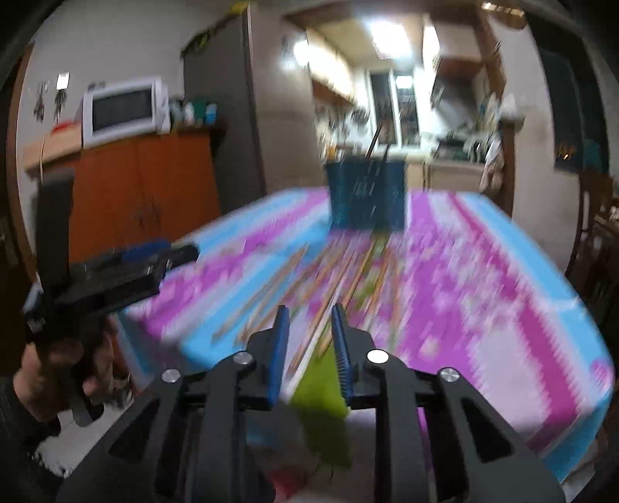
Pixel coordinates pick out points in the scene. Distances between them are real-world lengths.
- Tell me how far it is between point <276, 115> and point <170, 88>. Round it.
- 77cm.
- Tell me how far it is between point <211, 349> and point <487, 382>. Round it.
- 25cm.
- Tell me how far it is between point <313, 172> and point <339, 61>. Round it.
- 224cm.
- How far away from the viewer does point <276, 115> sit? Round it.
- 103cm.
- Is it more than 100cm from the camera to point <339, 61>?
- Yes.
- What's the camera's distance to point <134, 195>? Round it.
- 71cm.
